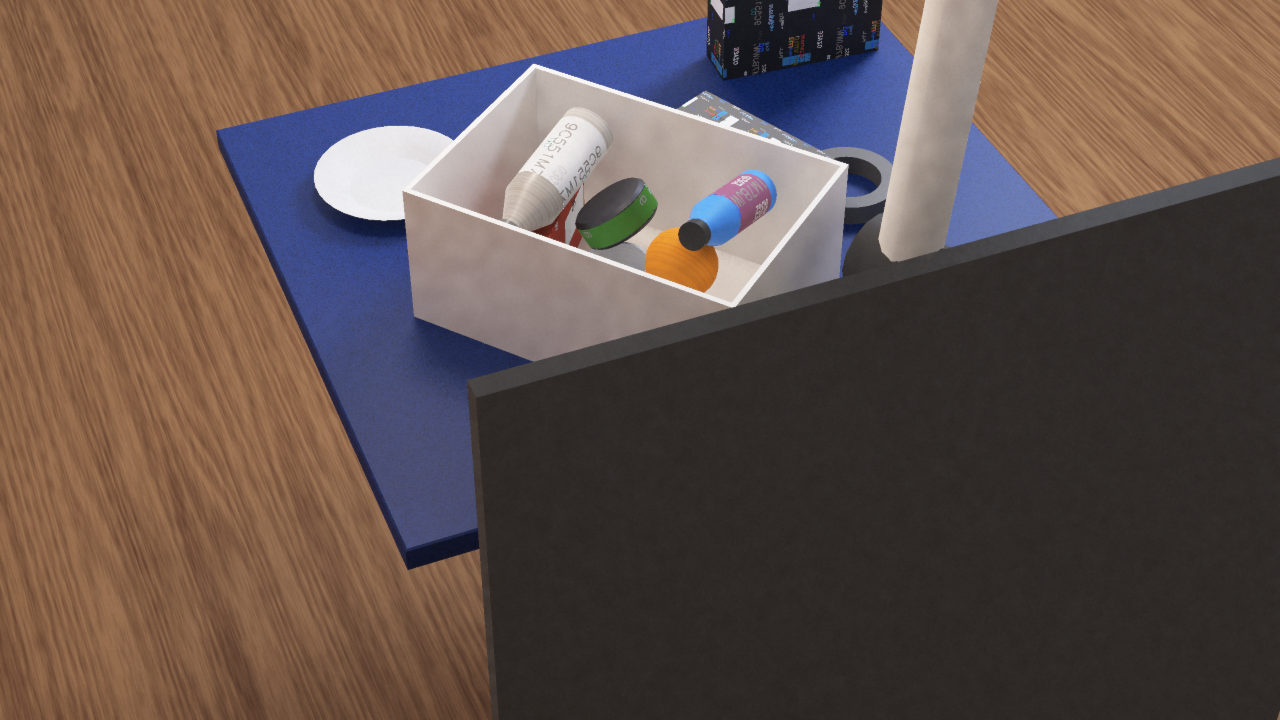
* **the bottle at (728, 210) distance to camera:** 7 feet
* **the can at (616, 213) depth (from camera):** 7 feet
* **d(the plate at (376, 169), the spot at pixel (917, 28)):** 6 feet
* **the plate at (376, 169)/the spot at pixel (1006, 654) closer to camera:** the spot at pixel (1006, 654)
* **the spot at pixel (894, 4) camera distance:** 14 feet
